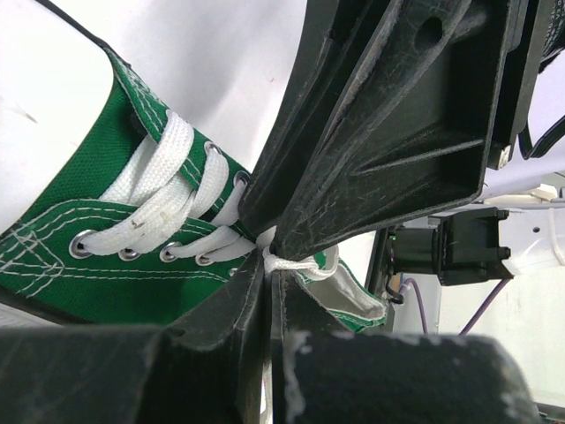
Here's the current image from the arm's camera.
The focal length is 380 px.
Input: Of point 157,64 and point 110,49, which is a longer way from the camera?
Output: point 157,64
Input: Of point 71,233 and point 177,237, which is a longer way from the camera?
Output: point 177,237
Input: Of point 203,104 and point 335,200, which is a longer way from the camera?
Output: point 203,104
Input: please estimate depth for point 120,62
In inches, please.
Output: 4.8 inches
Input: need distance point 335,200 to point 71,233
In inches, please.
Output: 3.2 inches
